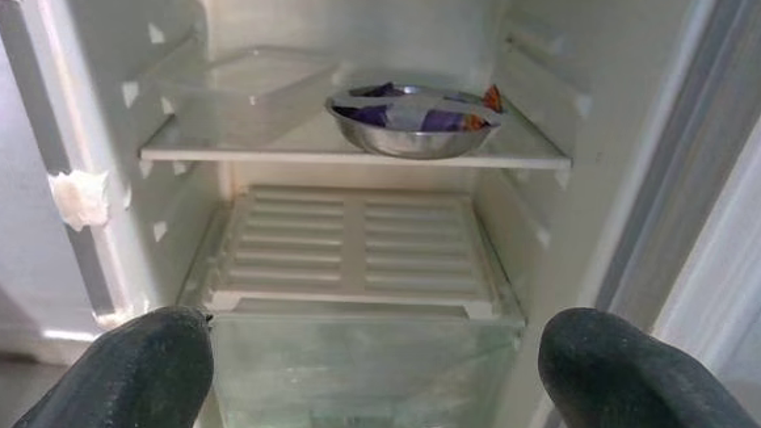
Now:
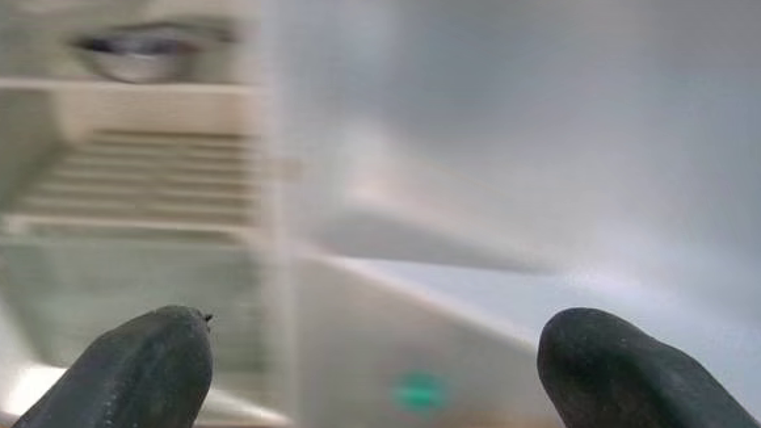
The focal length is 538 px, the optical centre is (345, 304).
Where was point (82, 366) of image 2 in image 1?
on the gripper
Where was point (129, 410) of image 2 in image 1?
on the gripper
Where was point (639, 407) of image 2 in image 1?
on the gripper
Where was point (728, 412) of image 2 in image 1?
on the gripper
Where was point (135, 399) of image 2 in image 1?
on the gripper
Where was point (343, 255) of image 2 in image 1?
out of view
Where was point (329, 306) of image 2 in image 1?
hidden
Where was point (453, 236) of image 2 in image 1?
out of view
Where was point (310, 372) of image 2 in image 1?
out of view
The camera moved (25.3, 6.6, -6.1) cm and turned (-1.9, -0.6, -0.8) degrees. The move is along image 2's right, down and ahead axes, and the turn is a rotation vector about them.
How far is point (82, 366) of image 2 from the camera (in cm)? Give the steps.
Same point in image 1: it moves with the camera, so can't triangulate
Estimated depth ≈ 7.0 cm
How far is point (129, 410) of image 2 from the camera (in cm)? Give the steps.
Same point in image 1: it moves with the camera, so can't triangulate
Estimated depth ≈ 6.6 cm
